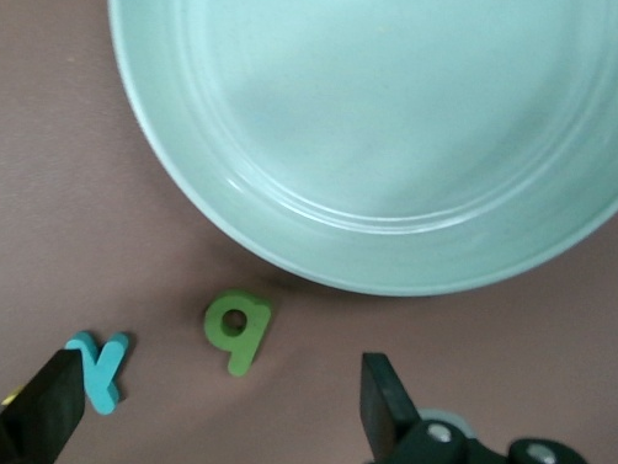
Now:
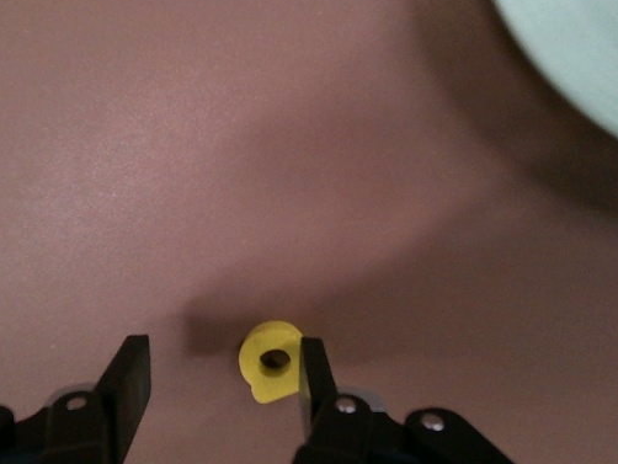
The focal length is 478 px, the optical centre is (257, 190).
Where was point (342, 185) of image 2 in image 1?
[76, 272]
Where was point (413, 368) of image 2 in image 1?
[147, 419]
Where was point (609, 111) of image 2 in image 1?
[252, 230]
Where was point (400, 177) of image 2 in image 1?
[124, 266]
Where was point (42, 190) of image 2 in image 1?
out of view
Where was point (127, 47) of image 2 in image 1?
out of view
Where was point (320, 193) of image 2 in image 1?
[58, 280]
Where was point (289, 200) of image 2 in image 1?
[33, 285]
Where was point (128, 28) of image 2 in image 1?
out of view
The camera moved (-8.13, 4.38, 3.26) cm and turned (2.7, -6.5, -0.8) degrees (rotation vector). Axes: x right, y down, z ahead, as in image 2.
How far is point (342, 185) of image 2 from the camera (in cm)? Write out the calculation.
In image 1: (76, 272)
Lens distortion: small
Corrected for the turn = (76, 272) rotated by (-2.7, 6.5, 0.8) degrees = (133, 290)
Parallax in x = 133 - 342 = -209 px
Pixels from centre = 133 - 257 = -124 px
Depth = (focal length * move right - pixels from centre * move ahead) / parallax = (478 * (-8.13) - (-124) * 3.26) / (-209) = (-3886.14 - (-404.24)) / (-209) = -3481.9 / (-209) = 16.7 cm
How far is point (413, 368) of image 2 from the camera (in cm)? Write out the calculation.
In image 1: (147, 419)
Lens distortion: small
Corrected for the turn = (147, 419) rotated by (-2.7, 6.5, 0.8) degrees = (198, 441)
Parallax in x = 198 - 413 = -215 px
Pixels from centre = 198 - 257 = -59 px
Depth = (focal length * move right - pixels from centre * move ahead) / parallax = (478 * (-8.13) - (-59) * 3.26) / (-215) = (-3886.14 - (-192.34)) / (-215) = -3693.8 / (-215) = 17.2 cm
